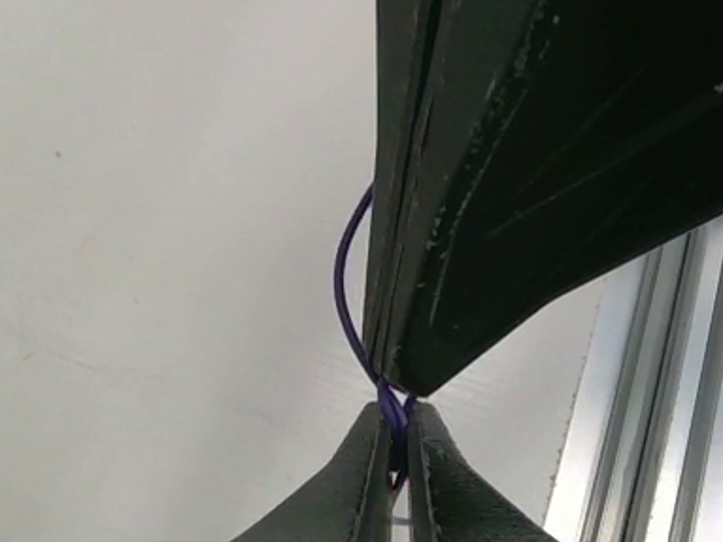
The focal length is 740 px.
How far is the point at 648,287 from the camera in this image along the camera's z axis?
1.079ft

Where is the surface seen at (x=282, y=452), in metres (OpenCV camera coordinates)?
(-0.032, 0.073, 0.294)

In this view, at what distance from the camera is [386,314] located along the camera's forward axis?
0.393 feet

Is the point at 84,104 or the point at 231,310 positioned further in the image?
the point at 84,104

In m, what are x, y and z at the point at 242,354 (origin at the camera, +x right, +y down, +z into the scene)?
(-0.049, 0.035, 0.312)

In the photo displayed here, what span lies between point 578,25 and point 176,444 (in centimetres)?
25.4

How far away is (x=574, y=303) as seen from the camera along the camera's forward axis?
12.78 inches

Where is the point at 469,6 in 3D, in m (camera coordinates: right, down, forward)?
(0.012, -0.029, 0.083)

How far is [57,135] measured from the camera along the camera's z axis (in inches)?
14.11

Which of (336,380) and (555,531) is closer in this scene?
(555,531)

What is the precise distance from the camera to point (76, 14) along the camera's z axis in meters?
0.389

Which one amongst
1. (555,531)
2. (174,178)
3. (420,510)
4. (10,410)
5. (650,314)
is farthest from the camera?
(174,178)

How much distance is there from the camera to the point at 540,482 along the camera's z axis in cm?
29.0

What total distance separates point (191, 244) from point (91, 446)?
0.313ft

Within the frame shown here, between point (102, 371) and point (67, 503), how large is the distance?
0.054 meters

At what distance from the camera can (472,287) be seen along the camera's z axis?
0.109 m

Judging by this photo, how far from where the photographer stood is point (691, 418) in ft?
0.991

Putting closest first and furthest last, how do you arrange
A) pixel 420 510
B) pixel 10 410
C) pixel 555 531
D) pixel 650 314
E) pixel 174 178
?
pixel 420 510 → pixel 555 531 → pixel 10 410 → pixel 650 314 → pixel 174 178

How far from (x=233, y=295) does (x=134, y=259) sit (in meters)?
0.047

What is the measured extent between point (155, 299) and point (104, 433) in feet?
0.197

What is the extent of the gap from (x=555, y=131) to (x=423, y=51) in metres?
0.019

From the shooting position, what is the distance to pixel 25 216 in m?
0.340

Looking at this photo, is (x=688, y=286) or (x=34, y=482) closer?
(x=34, y=482)
